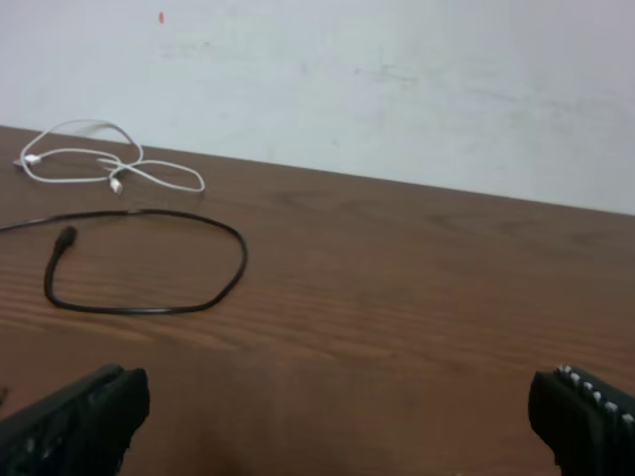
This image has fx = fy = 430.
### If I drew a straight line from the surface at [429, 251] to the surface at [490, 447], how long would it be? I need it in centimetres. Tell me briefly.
About 23.0 cm.

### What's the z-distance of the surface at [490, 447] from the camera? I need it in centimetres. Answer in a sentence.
I'd estimate 27.1 cm.

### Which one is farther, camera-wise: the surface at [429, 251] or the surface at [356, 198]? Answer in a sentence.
The surface at [356, 198] sits farther back.

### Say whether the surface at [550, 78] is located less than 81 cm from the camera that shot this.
Yes.

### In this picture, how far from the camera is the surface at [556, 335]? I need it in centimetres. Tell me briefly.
Somewhere near 37.4 cm.

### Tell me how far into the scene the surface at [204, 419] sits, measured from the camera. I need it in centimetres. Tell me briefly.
Roughly 26.7 cm.

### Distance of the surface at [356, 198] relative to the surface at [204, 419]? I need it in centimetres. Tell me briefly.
Estimated: 34.8 cm.

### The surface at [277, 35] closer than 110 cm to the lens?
Yes.

